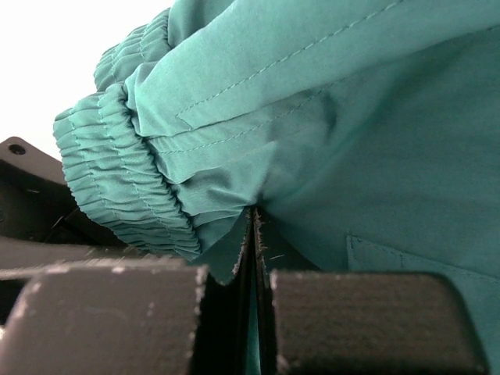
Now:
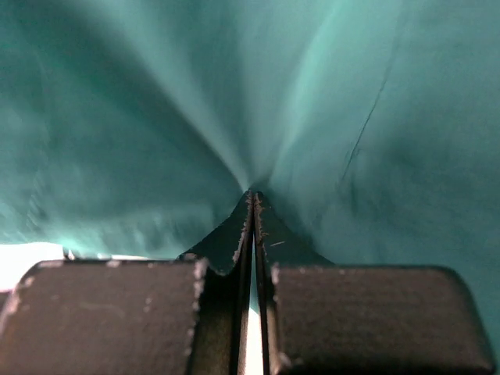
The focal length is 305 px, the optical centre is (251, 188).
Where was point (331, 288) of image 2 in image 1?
on the gripper
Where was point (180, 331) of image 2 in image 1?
on the gripper
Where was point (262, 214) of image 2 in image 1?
moved
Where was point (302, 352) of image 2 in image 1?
on the gripper
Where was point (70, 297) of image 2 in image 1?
on the gripper
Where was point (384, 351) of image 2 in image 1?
on the gripper
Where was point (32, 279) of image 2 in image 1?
on the gripper
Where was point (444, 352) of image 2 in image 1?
on the gripper
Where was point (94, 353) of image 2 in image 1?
on the gripper
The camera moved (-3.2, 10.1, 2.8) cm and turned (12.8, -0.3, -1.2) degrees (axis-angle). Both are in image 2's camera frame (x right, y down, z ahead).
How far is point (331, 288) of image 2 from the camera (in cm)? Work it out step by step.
Match in image 1: it moves with the camera, so can't triangulate
Estimated depth ≈ 3.3 cm
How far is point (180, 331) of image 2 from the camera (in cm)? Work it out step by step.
Match in image 1: it moves with the camera, so can't triangulate
Estimated depth ≈ 3.3 cm
